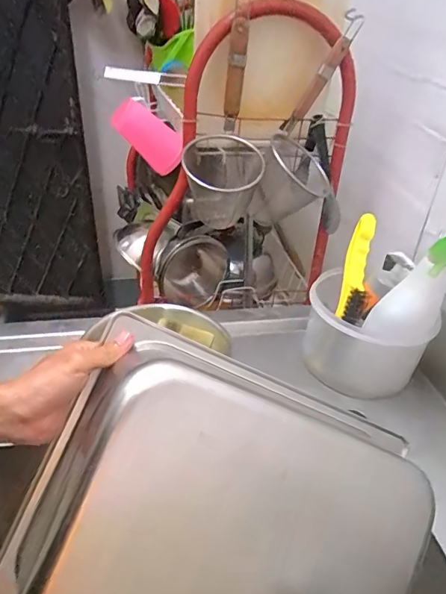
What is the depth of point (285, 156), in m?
0.702
